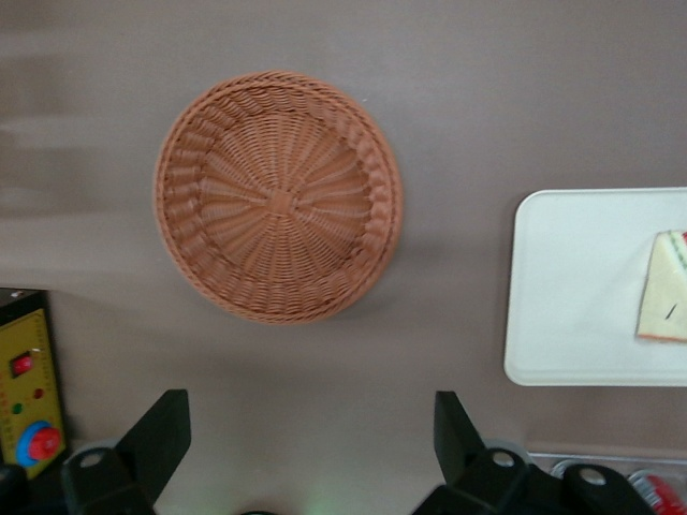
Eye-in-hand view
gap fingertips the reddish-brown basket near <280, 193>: 39.1 centimetres.
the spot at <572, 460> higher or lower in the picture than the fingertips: Lower.
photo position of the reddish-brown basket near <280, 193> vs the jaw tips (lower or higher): Higher.
